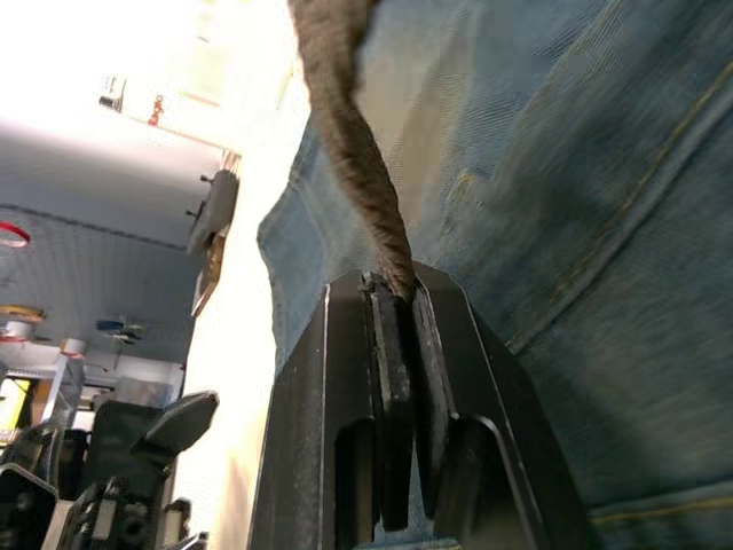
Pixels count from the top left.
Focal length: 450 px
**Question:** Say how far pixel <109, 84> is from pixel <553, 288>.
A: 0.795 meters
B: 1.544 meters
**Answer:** A

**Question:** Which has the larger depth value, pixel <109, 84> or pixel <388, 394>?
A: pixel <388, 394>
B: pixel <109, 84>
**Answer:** B

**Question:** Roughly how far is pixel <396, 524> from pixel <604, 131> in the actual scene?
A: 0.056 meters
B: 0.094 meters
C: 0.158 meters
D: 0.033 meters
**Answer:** B

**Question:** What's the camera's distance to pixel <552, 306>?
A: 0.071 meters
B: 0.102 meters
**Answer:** B

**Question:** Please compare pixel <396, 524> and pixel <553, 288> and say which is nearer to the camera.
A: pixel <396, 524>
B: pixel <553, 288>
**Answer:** A

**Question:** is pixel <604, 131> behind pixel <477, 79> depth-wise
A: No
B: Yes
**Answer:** A

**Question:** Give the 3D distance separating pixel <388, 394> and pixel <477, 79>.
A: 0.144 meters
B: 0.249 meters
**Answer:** A

